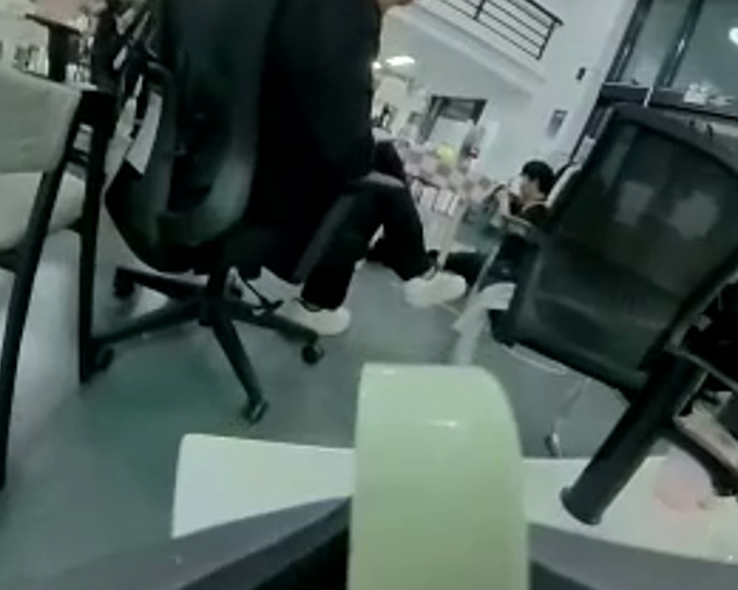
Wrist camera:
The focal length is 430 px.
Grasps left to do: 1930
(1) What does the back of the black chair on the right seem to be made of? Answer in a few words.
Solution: Black mesh fabric
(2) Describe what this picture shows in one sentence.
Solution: A tilted, slightly blurry indoor view shows office chairs on a grey-green floor, a person in dark clothes and white shoes, another person further back, and a pale green rounded object close to the camera.
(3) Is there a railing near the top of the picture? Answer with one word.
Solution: Yes
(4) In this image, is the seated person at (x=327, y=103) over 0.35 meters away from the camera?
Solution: Yes
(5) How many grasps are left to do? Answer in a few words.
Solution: 1930 grasps
